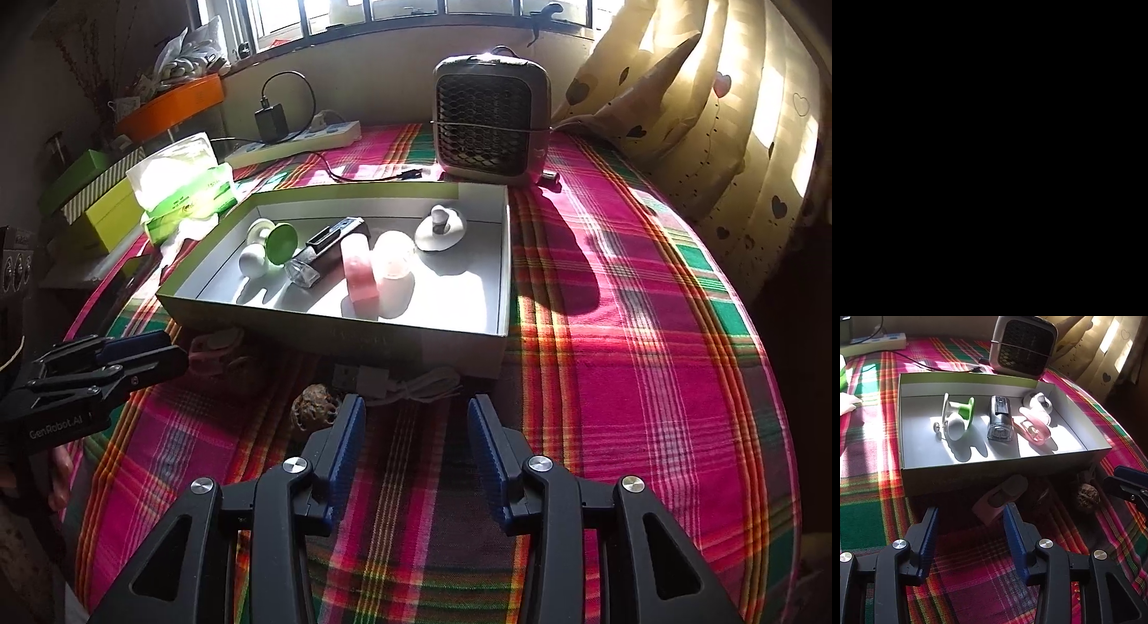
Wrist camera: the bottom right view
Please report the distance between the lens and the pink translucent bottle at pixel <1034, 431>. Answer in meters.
0.201 meters.

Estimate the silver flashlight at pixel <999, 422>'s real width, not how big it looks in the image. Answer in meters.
Probably around 0.023 meters.

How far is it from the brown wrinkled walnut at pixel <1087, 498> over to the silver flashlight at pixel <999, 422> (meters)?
Straight line: 0.115 meters.

